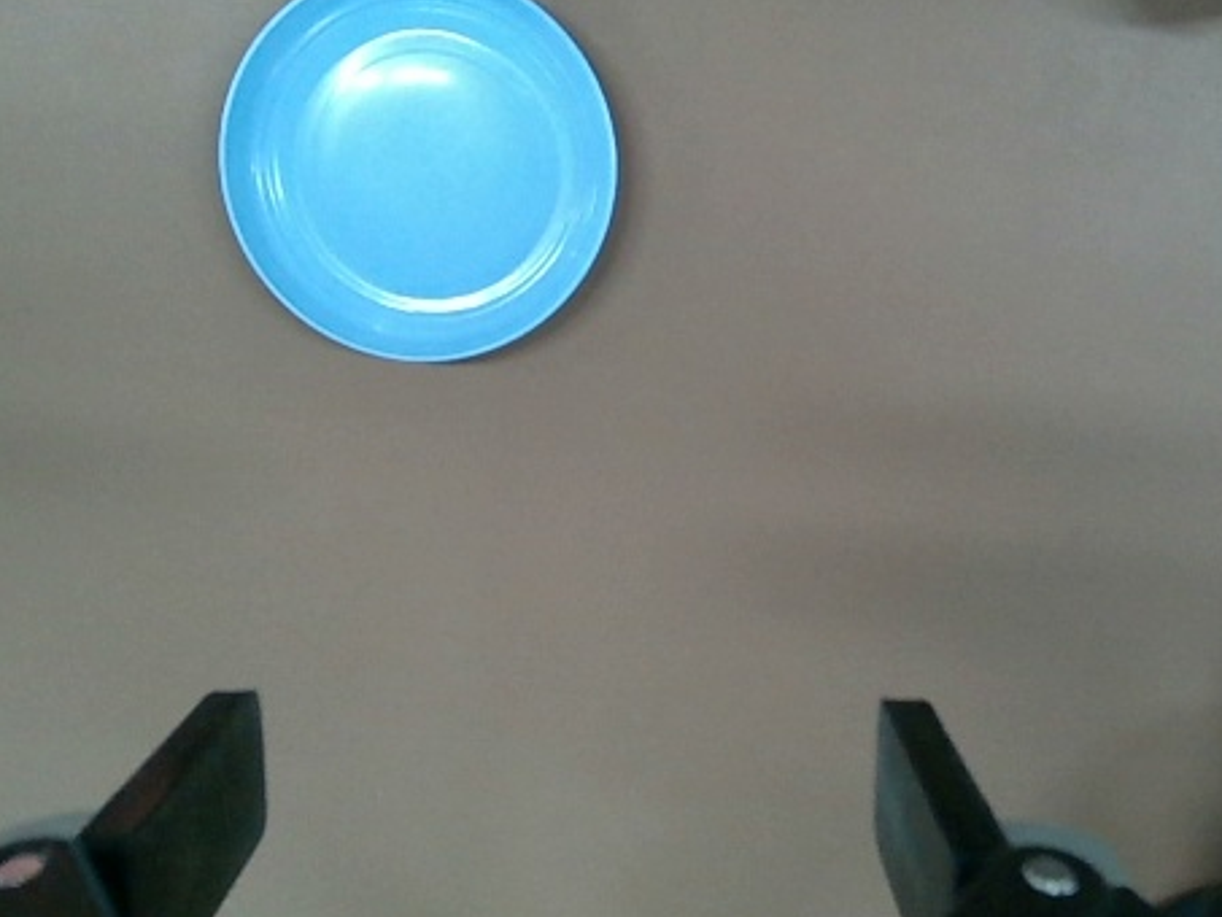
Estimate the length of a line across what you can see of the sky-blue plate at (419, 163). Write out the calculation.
Actual size ≈ 20.1 cm
Edges: (219, 161), (619, 161)
Size in pixels = 619 − 219 = 400 px
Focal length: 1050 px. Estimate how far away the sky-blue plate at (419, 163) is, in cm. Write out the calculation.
Distance = focal length × actual size ÷ size in pixels = 1050 × 20.1 ÷ 400 = 52.8 cm
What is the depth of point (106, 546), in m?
0.582
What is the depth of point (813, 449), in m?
0.573
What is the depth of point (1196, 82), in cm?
53.8
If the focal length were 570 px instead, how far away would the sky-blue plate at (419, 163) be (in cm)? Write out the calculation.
Distance = focal length × actual size ÷ size in pixels = 570 × 20.1 ÷ 400 = 28.6 cm
